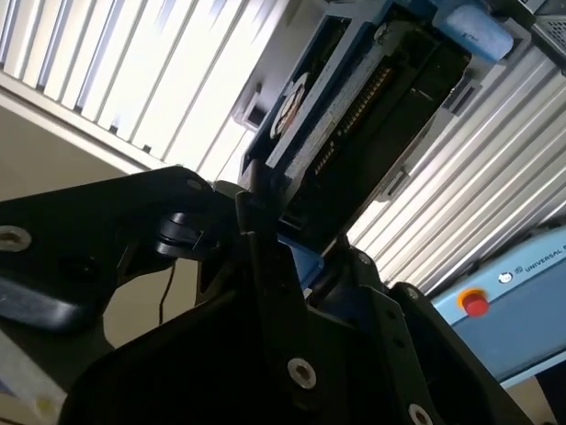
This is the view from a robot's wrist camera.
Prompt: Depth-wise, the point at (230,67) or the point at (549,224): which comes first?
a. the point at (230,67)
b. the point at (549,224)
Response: a

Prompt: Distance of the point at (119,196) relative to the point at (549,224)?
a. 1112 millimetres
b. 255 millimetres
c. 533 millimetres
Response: c

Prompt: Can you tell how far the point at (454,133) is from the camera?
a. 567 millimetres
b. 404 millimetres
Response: b

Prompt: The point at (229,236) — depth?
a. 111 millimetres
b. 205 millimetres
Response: a

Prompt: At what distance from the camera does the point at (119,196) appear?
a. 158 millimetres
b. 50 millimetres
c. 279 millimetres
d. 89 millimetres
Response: d

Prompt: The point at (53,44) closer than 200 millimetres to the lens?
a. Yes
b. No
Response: b

